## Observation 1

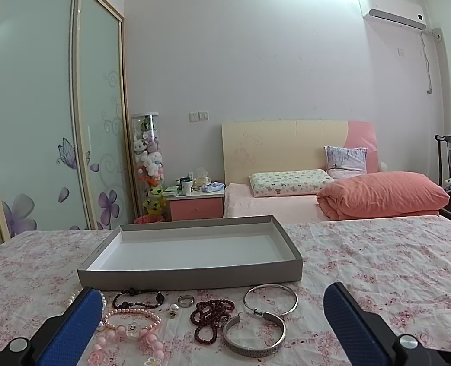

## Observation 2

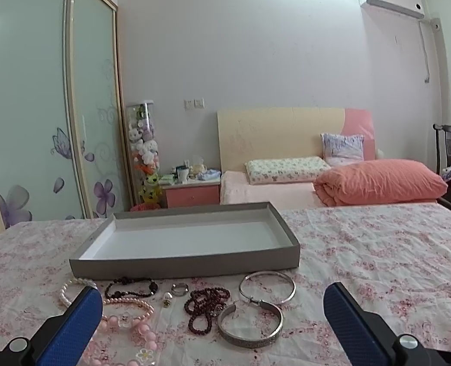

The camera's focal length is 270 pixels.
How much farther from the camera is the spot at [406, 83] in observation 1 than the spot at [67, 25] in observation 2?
0.92 metres.
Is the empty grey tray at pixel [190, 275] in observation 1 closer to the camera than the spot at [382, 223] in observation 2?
Yes.
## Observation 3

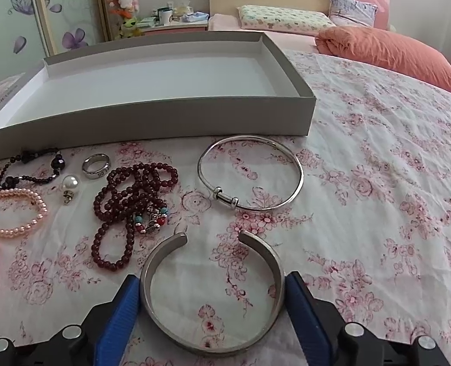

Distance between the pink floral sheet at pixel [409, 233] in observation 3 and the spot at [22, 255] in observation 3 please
0.24 metres.
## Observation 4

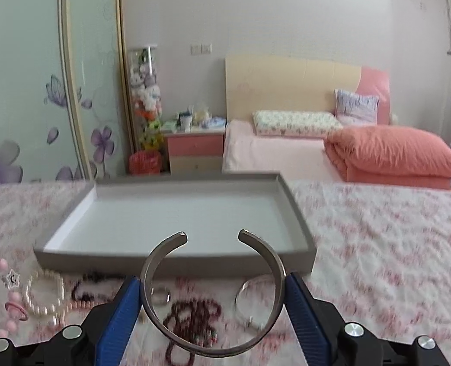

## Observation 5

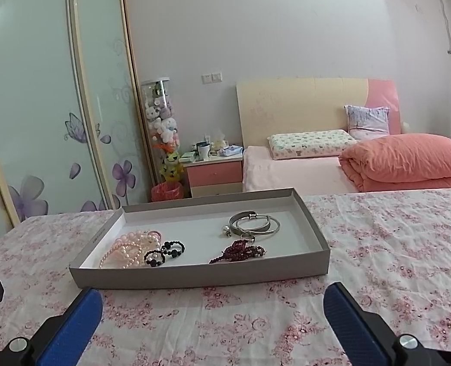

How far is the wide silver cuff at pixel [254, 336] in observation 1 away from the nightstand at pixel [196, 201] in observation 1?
1.92 metres.
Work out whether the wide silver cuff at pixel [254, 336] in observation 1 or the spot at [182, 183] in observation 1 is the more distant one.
The spot at [182, 183] in observation 1.
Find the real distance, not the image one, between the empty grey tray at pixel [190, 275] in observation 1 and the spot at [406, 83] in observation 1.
3.04 metres.
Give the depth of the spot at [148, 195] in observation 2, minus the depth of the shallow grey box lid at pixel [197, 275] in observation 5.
2.00 metres.
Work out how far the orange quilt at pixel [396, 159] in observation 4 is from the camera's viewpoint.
1.04 metres.
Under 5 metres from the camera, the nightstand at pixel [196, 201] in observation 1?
Yes.
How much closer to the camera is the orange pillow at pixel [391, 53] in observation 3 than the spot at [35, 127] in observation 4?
0.23 metres.
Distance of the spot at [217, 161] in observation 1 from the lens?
2.45 metres.
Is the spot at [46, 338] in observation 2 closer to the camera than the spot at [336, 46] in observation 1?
Yes.
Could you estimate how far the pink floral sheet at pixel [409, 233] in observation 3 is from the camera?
0.14 metres.
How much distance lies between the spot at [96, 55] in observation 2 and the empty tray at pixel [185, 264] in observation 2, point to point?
2.12 metres.
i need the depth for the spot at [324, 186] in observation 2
1.59 metres.
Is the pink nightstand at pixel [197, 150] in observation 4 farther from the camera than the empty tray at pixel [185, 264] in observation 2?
Yes.
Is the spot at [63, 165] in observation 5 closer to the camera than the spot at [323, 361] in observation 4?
No.
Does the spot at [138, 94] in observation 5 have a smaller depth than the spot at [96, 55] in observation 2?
No.
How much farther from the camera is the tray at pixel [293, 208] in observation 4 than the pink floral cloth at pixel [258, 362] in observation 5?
0.17 metres.
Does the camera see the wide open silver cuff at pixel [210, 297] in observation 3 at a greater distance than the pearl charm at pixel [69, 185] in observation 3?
No.
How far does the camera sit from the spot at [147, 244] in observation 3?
0.13 metres.
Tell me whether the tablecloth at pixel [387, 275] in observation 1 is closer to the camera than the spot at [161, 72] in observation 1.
Yes.
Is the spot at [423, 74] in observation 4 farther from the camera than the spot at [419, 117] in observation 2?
No.
